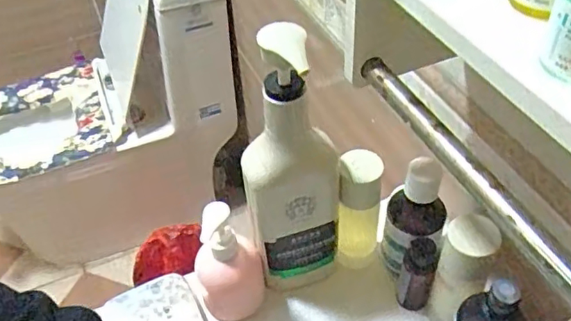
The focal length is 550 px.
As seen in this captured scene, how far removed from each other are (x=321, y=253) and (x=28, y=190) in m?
0.984

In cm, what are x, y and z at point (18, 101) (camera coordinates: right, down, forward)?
(-70.3, -15.4, 146.0)

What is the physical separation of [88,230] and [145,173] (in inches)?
9.99

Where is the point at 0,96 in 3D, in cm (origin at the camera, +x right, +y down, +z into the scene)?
(-75.1, -16.9, 146.1)

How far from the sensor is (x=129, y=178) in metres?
1.419

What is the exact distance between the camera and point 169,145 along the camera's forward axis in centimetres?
139.8

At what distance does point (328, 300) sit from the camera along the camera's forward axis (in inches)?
23.94

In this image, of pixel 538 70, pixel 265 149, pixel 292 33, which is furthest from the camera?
pixel 265 149

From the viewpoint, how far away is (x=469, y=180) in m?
0.349

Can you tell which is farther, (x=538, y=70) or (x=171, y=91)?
(x=171, y=91)

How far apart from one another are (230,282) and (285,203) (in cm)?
10.1

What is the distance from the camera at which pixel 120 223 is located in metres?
1.544

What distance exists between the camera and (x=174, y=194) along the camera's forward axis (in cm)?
155.7

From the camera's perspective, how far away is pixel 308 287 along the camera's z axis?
1.977ft

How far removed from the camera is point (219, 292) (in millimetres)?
538

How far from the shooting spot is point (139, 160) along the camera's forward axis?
1373mm

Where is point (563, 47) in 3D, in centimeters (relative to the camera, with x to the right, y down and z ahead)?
(12.4, -5.0, 24.7)

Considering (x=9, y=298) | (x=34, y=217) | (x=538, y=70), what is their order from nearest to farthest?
(x=538, y=70)
(x=9, y=298)
(x=34, y=217)

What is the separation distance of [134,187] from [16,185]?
11.14 inches

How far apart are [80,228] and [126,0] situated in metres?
0.612

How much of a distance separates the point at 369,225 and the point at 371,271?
57 millimetres

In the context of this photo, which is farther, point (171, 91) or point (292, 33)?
point (171, 91)
